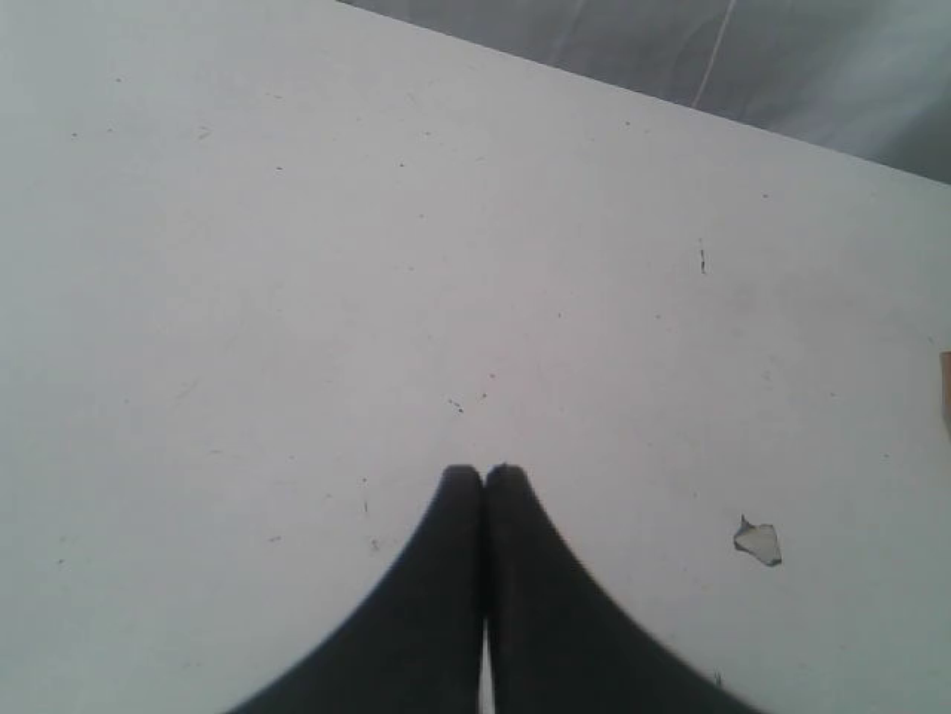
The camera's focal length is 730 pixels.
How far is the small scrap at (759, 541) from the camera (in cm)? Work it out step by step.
Actual span ≈ 1.8 cm
Edges: (737, 532), (779, 550)
Span in pixels = √((779 - 737)² + (550 - 532)²) = 46 px
Depth = focal length · actual span / span in pixels = 730 · 1.8 / 46 = 28.6 cm
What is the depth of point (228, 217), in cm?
38.2
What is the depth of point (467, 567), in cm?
8.5
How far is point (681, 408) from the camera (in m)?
0.35
